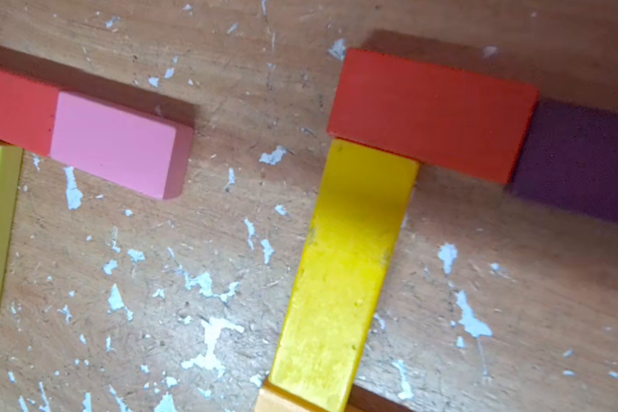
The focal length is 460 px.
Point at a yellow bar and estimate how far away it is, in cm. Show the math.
Location: (368, 179)
Endpoints: (302, 398), (376, 150)
Apparent span = √((376 - 302)² + (398 - 150)²) = 259 px
Physical span ≈ 8.9 cm
Depth = focal length · physical span / apparent span = 460 · 8.9 / 259 = 15.8 cm
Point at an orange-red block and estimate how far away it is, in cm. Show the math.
Location: (436, 114)
Endpoints: (338, 87), (524, 136)
Apparent span = √((524 - 338)² + (136 - 87)²) = 192 px
Physical span ≈ 5.9 cm
Depth = focal length · physical span / apparent span = 460 · 5.9 / 192 = 14.1 cm
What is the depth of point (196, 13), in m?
0.19
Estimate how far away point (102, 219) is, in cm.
21.6
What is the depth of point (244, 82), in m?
0.18
